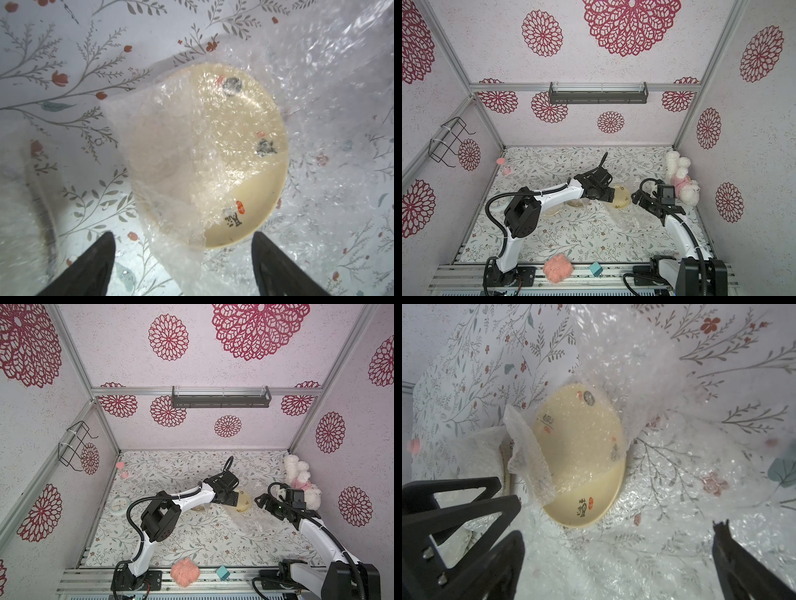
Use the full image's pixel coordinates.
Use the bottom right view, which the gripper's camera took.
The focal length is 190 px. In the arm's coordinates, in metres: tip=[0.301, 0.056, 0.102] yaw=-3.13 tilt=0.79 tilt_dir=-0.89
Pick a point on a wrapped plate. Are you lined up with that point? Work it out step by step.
Wrapped plate: at (475, 450)
Where the gripper would land, going straight down: (675, 506)
Error right in the picture ≈ -0.292 m
Error up in the picture ≈ 0.050 m
Picture right, in the arm's axes = (cos(yaw), sin(yaw)) = (cos(-3.13), sin(-3.13)) = (-1.000, -0.012)
Picture up, in the arm's axes = (-sin(yaw), cos(yaw)) = (0.012, -1.000)
Move = error right · picture right + error up · picture up = -0.292 · (-1.000, -0.012) + 0.050 · (0.012, -1.000) = (0.293, -0.046) m
Goal = tip + move = (0.301, 0.056) + (0.293, -0.046) = (0.594, 0.010) m
Length of the move = √(0.293² + (-0.046)²) = 0.297 m
Lined up (within 0.02 m)? 0.297 ≥ 0.02, so no
